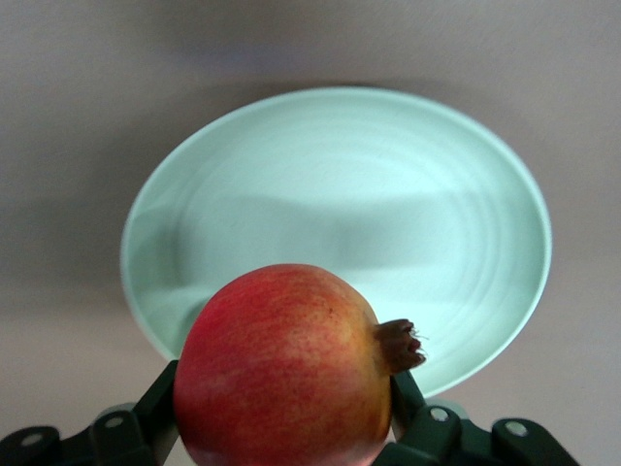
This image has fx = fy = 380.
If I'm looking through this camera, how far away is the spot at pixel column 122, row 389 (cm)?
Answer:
That's 29.3 cm.
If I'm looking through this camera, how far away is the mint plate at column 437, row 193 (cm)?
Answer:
That's 19.1 cm.
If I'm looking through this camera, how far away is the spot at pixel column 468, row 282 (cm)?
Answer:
That's 21.9 cm.
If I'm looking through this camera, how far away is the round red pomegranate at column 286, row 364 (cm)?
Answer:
That's 11.2 cm.
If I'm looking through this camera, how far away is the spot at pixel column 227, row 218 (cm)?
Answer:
That's 19.9 cm.
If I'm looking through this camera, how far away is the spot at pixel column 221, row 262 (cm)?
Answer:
That's 21.5 cm.
